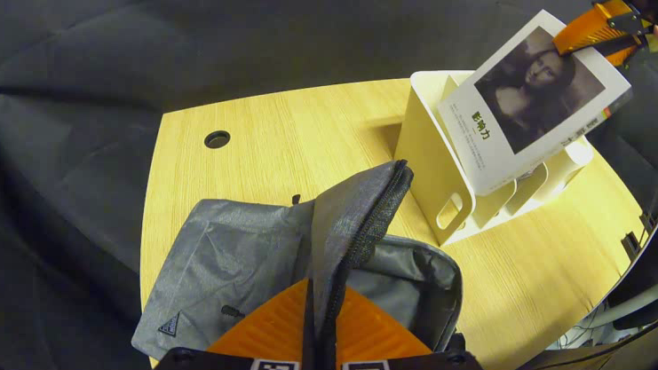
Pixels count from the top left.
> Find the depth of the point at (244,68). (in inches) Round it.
22 in.
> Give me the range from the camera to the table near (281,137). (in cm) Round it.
56 cm.
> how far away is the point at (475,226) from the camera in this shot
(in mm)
436 mm.
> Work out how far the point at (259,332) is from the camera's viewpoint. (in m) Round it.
0.09 m.
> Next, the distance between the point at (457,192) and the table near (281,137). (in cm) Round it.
36 cm.
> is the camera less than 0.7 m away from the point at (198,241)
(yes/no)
Yes.
